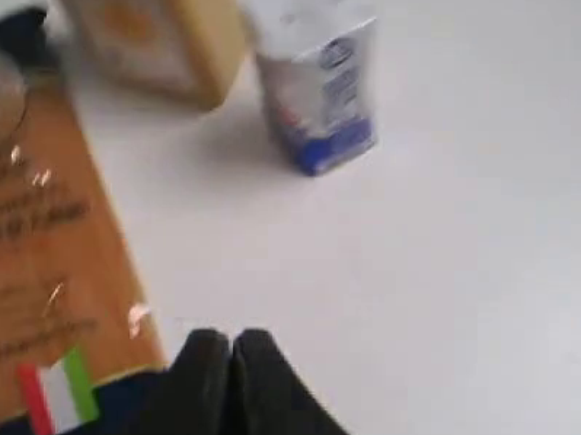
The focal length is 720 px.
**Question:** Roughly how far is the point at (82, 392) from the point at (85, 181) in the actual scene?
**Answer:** 11.2 centimeters

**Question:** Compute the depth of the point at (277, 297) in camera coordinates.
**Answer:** 35.4 centimeters

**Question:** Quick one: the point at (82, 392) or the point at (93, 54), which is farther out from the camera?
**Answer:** The point at (93, 54)

